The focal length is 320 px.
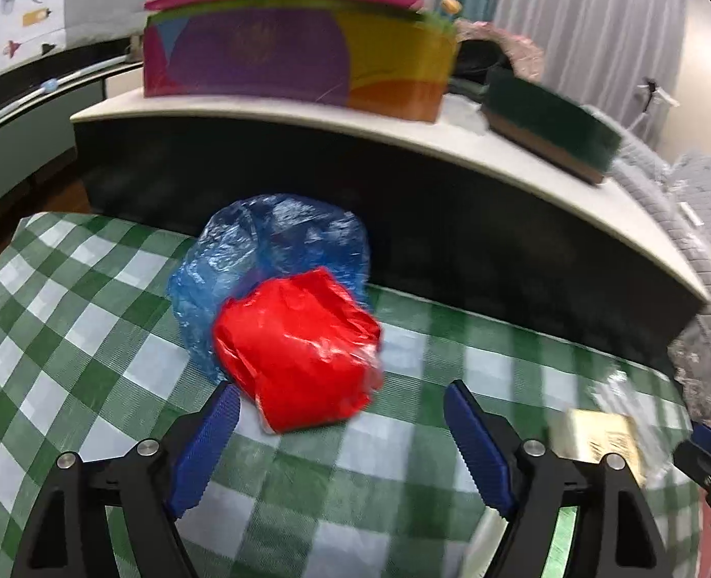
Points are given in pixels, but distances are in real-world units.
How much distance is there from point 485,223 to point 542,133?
0.112m

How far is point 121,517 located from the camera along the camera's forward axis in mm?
79

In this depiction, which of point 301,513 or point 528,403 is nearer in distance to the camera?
point 301,513

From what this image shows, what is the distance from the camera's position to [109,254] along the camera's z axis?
183mm

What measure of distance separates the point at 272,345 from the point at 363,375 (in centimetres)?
4.0

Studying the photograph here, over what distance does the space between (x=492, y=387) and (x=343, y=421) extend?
0.090m

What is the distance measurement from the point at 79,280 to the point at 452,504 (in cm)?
27.0

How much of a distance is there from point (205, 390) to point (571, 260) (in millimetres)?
220

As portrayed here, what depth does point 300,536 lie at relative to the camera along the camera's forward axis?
0.321 feet

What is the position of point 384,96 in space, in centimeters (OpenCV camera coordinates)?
(1.8, -11.5, 16.2)

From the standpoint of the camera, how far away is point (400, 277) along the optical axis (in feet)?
0.657

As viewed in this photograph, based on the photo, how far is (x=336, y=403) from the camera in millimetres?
128

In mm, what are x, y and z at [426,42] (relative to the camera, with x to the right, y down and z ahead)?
(42, -142, 137)

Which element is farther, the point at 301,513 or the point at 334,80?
the point at 334,80

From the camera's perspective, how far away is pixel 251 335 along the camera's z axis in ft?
0.420

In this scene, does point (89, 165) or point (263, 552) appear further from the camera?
point (89, 165)

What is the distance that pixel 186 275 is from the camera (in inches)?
5.00

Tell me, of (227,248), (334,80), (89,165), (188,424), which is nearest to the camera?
(188,424)

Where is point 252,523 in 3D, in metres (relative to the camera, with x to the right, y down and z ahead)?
(-0.041, 0.096, 0.098)

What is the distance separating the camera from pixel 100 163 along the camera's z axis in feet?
0.597

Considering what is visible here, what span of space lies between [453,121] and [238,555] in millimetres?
282

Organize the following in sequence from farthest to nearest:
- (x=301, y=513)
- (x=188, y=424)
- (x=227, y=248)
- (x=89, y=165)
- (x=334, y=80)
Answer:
(x=89, y=165), (x=334, y=80), (x=227, y=248), (x=301, y=513), (x=188, y=424)

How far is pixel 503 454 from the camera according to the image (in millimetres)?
70
